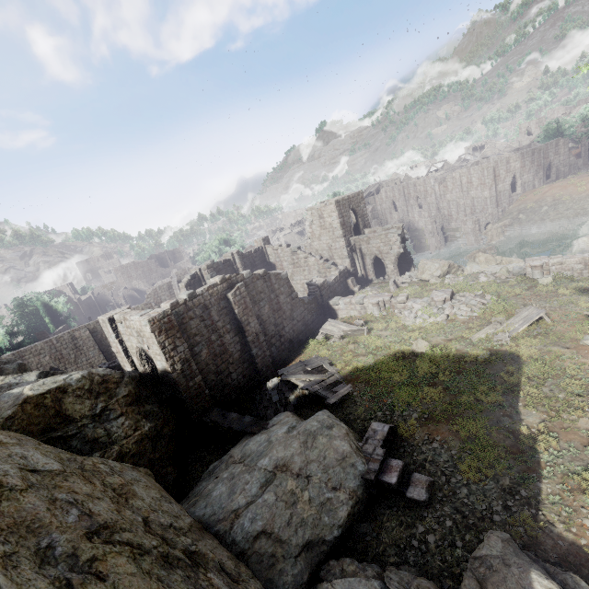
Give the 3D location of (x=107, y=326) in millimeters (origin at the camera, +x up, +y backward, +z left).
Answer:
(-1831, -16984, 10801)

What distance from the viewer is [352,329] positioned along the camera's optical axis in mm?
21344

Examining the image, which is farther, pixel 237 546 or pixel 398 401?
pixel 398 401

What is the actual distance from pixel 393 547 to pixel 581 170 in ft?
210

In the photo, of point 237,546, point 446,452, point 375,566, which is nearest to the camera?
point 375,566

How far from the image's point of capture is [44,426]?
1002cm

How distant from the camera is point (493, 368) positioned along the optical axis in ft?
44.0

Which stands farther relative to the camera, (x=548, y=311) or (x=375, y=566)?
(x=548, y=311)

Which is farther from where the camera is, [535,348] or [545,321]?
[545,321]

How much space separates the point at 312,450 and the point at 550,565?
6.40 m

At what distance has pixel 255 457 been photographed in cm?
1129

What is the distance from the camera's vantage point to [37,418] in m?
9.91

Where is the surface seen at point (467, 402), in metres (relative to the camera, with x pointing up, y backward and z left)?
(-4.42, -12.05, -7.10)

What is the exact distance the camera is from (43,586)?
425cm

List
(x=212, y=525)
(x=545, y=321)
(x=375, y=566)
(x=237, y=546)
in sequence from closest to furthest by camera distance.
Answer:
1. (x=375, y=566)
2. (x=237, y=546)
3. (x=212, y=525)
4. (x=545, y=321)

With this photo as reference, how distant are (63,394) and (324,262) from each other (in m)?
23.8

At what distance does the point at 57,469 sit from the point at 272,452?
640 centimetres

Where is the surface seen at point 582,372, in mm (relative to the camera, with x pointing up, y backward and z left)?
(-3041, -11516, -11246)

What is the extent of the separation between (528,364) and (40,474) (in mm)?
17192

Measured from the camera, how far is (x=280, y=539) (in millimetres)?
8617

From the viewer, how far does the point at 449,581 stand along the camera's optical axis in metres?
7.18

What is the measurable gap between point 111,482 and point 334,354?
1411cm

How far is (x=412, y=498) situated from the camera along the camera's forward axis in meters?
9.08
